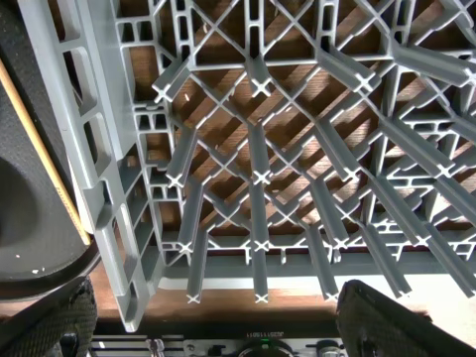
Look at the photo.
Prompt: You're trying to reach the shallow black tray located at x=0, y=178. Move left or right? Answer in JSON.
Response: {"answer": "left"}

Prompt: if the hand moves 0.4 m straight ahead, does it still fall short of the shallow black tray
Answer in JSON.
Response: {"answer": false}

